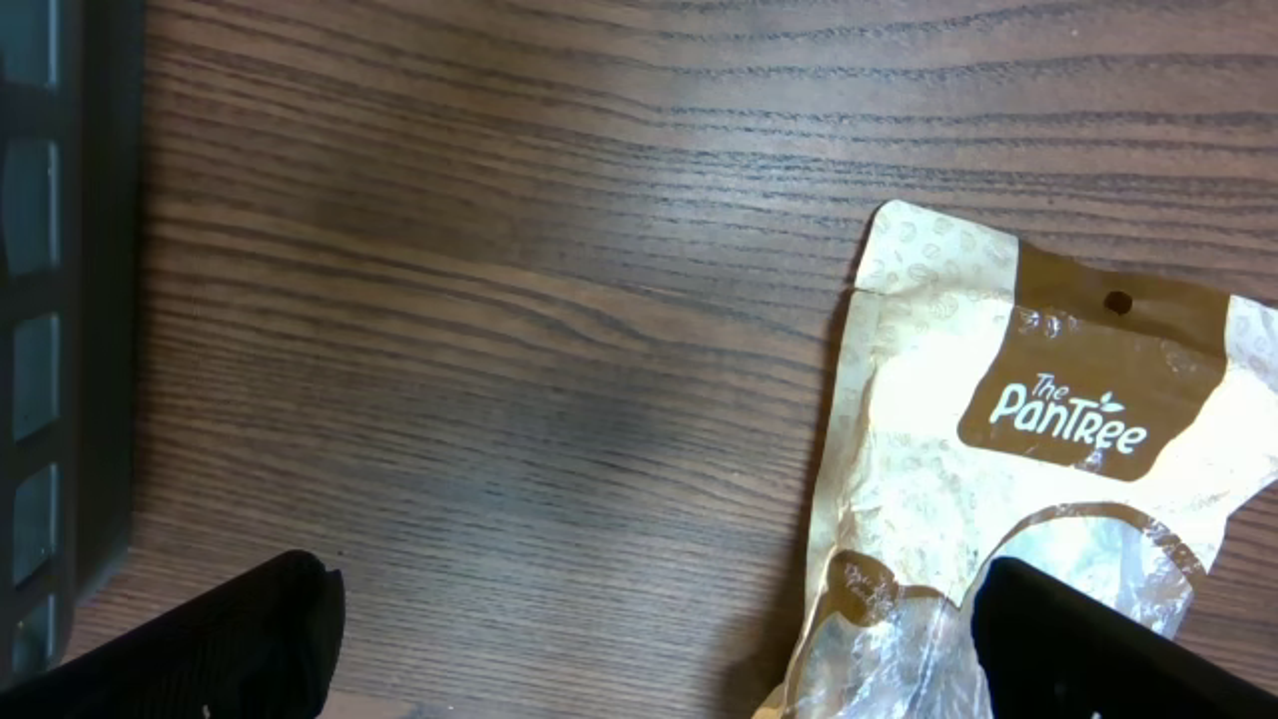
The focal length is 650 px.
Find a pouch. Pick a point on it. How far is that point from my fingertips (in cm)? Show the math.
Where the fingertips would meet: pixel (634, 590), depth ≈ 9.5 cm
Pouch: pixel (997, 460), depth ≈ 19.8 cm
Ahead = object depth - fingertip depth = 19.8 - 9.5 = 10.3 cm
Right of the fingertips ≈ 11.0 cm
Down from the fingertips ≈ -0.3 cm
Straight-line distance = √(ahead² + right² + down²) = √(10.3² + 11.0² + (-0.3)²) = 15.1 cm
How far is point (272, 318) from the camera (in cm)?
18.9
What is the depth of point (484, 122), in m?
0.177
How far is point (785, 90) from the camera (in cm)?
17.8
